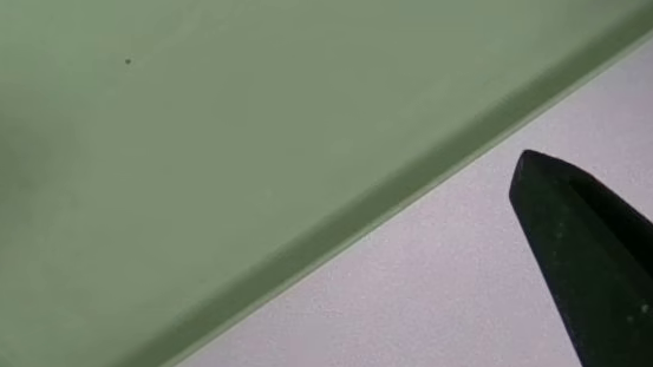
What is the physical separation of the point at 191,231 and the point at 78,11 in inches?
3.07

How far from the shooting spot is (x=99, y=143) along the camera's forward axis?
0.750 ft

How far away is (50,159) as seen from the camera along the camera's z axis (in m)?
0.222

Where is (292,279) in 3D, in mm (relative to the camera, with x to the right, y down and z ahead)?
(-12, 31, 252)

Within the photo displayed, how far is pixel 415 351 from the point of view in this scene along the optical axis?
0.285m

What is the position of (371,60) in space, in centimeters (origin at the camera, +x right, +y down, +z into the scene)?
(1.4, -4.1, 26.5)

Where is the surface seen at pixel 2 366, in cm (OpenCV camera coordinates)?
(-10.0, 5.7, 22.1)

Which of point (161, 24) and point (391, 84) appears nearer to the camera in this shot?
point (161, 24)

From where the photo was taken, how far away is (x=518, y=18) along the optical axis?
0.288 m

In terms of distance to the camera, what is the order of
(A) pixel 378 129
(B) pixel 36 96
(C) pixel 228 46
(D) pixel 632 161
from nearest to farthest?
(B) pixel 36 96
(C) pixel 228 46
(A) pixel 378 129
(D) pixel 632 161

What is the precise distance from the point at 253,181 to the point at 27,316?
3.33 inches

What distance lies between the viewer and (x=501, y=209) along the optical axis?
0.295 meters

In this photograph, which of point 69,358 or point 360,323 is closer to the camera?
point 69,358

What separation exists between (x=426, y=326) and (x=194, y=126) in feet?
0.371

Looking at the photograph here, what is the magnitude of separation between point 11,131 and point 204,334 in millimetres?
88

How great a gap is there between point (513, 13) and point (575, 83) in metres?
0.034

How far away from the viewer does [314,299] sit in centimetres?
26.6

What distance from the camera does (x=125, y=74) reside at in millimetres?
230

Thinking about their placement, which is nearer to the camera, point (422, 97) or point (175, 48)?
point (175, 48)

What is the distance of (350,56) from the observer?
0.860 ft

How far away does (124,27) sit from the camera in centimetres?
22.9

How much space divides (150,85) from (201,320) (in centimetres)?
7.7

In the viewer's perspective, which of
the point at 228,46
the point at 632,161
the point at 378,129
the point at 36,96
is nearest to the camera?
the point at 36,96
